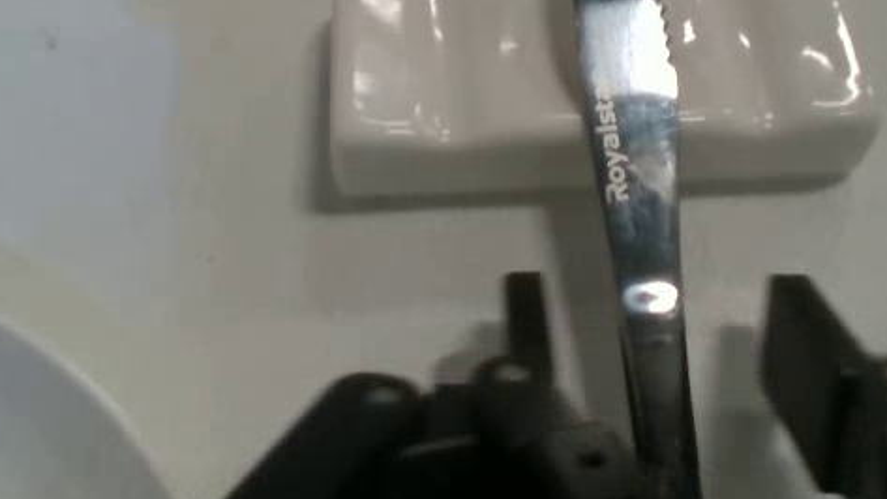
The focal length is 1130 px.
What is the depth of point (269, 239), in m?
0.223
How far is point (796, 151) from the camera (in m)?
0.222
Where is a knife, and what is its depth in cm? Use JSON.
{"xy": [631, 89], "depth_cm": 21.1}
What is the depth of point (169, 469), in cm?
20.3
